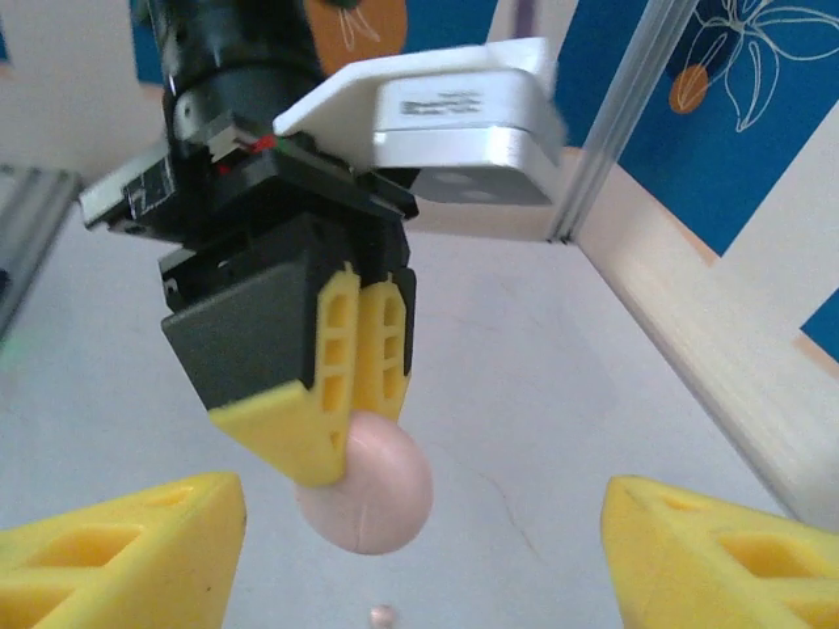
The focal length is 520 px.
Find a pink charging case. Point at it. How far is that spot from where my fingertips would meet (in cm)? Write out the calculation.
Where the fingertips would meet: pixel (424, 499), depth ≈ 9.4 cm
Pink charging case: pixel (367, 492), depth ≈ 15.0 cm
Forward = object depth − fingertip depth = 15.0 − 9.4 = 5.6 cm
Right of the fingertips ≈ -1.6 cm
Down from the fingertips ≈ 1.9 cm
Straight-line distance = √(forward² + right² + down²) = √(5.6² + (-1.6)² + 1.9²) = 6.1 cm
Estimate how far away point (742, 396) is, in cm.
57.7
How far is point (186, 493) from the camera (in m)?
0.081
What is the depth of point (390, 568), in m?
0.369
